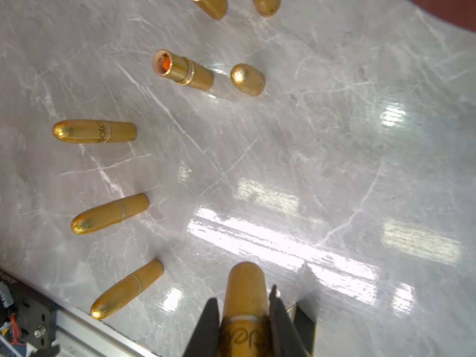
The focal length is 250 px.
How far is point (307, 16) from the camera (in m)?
0.19
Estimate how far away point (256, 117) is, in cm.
21.1
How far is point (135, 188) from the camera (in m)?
0.26
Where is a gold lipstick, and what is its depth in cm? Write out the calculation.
Location: (112, 213)
Edge pixels: (71, 227), (148, 200)
Size in the image = √((148 - 71)² + (227 - 200)²) = 82 px
Actual size ≈ 7.0 cm
Distance = focal length × actual size / size in the image = 250 × 7.0 / 82 = 21.3 cm
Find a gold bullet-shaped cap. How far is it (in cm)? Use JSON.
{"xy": [127, 289], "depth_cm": 21.9}
